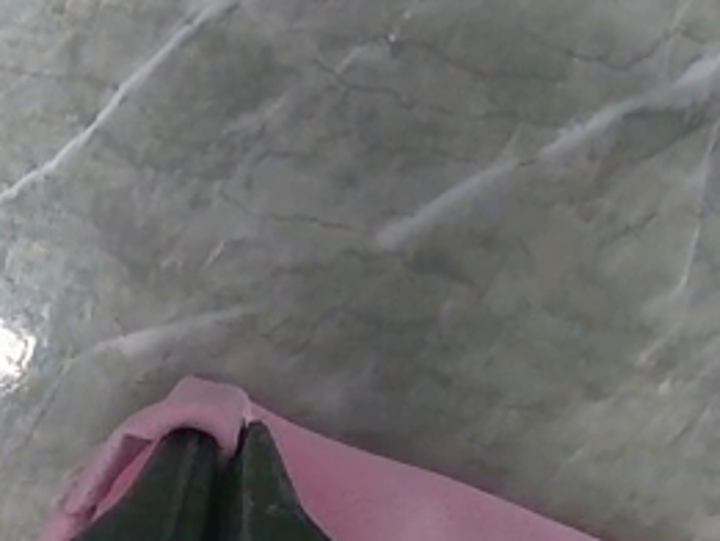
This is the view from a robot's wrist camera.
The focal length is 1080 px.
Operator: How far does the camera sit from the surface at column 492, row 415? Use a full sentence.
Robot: In camera coordinates, the surface at column 492, row 415 has a depth of 17.9 cm.
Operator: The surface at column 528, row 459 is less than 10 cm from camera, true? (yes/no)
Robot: no
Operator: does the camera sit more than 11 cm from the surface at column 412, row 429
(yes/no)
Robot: yes
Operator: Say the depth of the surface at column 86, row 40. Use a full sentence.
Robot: By my estimate, the surface at column 86, row 40 is 15.7 cm from the camera.
